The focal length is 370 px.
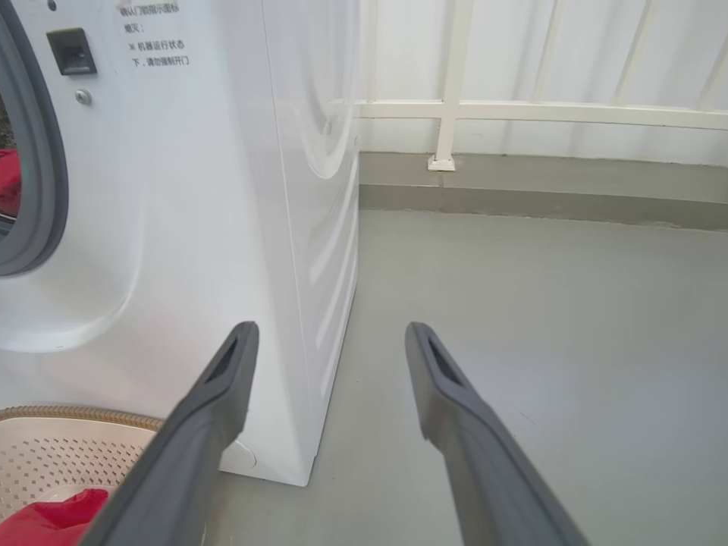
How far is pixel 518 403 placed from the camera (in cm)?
52.7

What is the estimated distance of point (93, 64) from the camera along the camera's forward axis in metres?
0.168

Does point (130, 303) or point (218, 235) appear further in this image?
point (130, 303)

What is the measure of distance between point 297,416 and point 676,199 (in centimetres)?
99.4

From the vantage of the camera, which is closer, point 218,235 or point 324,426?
point 218,235

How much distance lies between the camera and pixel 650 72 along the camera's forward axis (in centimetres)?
91.4

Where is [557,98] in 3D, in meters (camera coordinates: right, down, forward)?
(0.467, -0.425, 0.956)

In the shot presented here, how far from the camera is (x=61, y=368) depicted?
314 mm

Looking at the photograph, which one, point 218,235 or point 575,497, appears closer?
point 218,235

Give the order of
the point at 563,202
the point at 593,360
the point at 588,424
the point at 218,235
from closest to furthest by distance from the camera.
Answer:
the point at 218,235 → the point at 588,424 → the point at 593,360 → the point at 563,202

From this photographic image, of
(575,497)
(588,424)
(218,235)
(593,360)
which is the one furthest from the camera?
(593,360)

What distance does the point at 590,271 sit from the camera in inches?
30.32

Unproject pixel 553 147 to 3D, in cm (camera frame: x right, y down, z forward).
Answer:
(50.3, -33.9, 106.1)

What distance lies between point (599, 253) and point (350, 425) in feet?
2.117

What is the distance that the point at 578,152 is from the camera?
3.496 ft

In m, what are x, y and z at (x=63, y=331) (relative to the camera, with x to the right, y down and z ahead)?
(-0.271, 0.053, 0.299)

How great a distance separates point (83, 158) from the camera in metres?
0.202

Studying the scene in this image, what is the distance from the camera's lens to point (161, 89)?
157 millimetres

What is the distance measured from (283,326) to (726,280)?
2.888ft

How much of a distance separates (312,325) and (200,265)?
155 mm

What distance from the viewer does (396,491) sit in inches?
16.64

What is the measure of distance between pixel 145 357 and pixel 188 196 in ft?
0.551

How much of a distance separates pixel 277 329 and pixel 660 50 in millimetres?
1108
